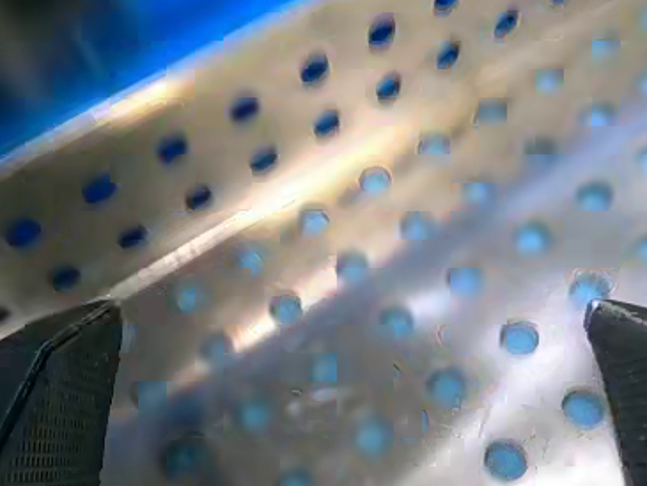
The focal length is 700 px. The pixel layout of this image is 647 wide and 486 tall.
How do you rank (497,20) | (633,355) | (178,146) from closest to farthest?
(633,355) < (178,146) < (497,20)

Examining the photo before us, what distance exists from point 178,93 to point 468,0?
0.198 feet

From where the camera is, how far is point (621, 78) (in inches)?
5.89

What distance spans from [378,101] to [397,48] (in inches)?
0.46

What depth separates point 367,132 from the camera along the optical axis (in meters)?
0.14

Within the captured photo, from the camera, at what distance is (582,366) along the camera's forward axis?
0.381ft

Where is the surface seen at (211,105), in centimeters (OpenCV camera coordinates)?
(-1.8, -2.3, 11.5)

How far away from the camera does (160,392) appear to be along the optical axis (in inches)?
4.84

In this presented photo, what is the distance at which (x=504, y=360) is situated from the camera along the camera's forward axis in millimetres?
118

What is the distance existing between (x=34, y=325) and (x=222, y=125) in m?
0.05

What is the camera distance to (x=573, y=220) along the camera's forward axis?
0.13m

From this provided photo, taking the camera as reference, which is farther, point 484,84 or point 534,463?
point 484,84

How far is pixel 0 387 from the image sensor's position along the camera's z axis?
0.229 ft

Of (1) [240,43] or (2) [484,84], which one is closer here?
(1) [240,43]

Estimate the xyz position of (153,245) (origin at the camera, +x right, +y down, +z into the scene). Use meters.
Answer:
(-0.032, 0.001, 0.131)

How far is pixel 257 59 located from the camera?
0.373ft

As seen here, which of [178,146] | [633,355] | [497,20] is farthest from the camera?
[497,20]

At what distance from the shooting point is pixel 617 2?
16.0 centimetres

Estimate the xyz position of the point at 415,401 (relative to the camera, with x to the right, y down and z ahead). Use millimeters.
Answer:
(15, 26, 115)

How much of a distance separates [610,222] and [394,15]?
0.06 meters

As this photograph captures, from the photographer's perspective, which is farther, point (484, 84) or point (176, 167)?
point (484, 84)

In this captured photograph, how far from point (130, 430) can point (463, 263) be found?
67mm

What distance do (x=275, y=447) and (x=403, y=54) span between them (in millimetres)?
76
